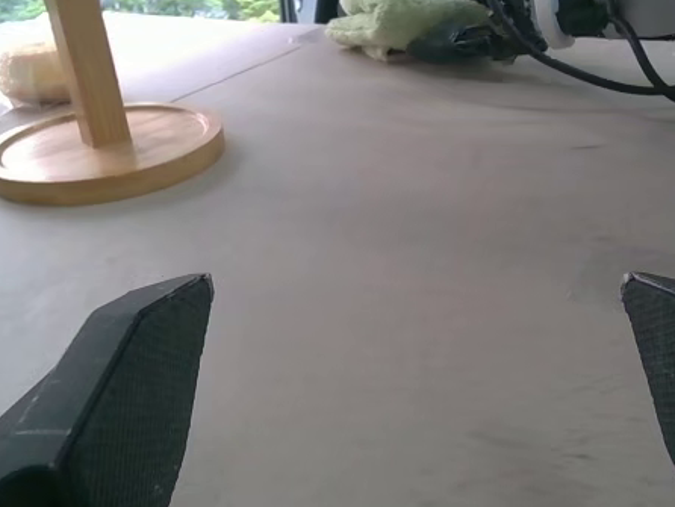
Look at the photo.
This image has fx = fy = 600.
> How much distance separates the camera from point (x=12, y=324) in inches? Number only.
8.6
> Say which is nearer to the lens: point (x=575, y=491) or point (x=244, y=65).
point (x=575, y=491)
> In this picture, how far from the camera is point (x=494, y=312) in inches? Number only.
8.0
> If you measured straight from point (x=354, y=21) to point (x=575, y=491) with a ruler, what would you get in inches? Number only.
17.2
> If I drew a straight line from point (x=244, y=65) to point (x=494, y=312), how long would it be in inches? Number only.
16.2
> Measured from the camera, is point (x=282, y=155) farther than point (x=435, y=330)?
Yes.
> Depth estimate for point (x=354, y=21), please. [inches] Number only.
19.6
